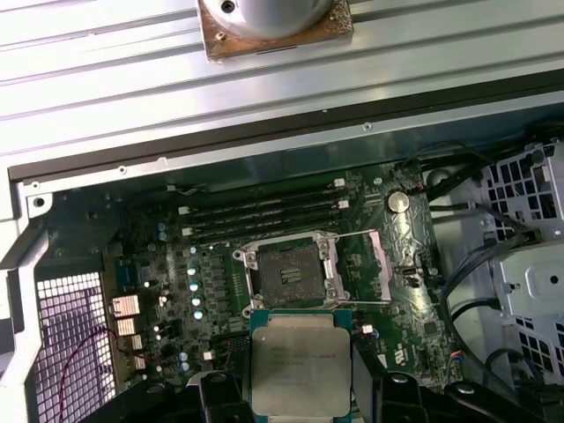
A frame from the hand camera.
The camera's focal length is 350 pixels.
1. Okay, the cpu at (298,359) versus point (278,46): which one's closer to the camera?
The cpu at (298,359).
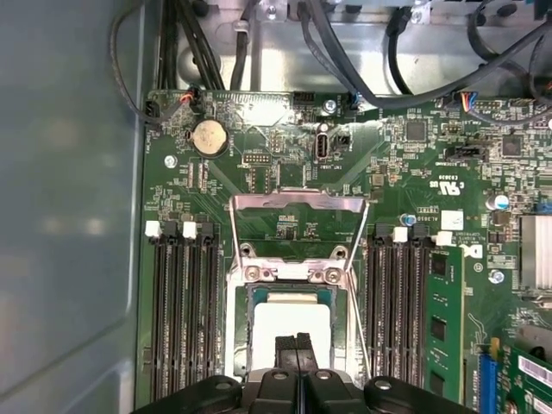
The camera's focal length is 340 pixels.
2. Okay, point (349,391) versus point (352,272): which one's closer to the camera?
Point (349,391).
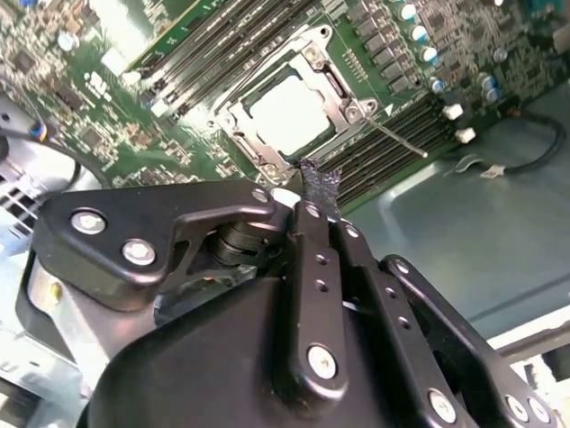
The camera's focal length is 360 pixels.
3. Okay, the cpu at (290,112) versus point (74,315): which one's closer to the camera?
Point (74,315).
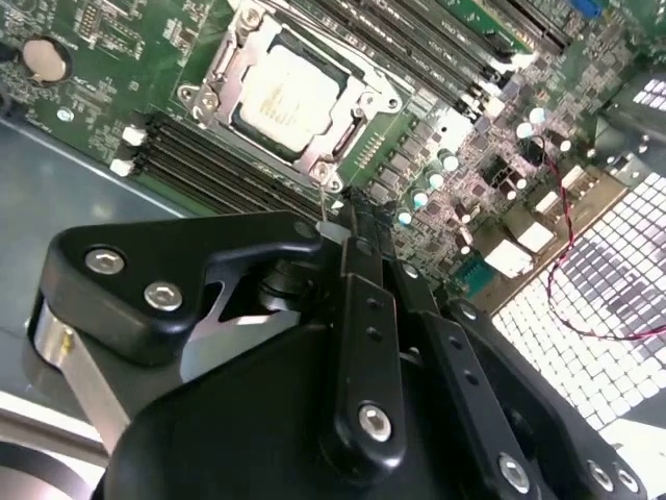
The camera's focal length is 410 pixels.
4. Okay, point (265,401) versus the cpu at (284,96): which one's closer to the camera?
Point (265,401).
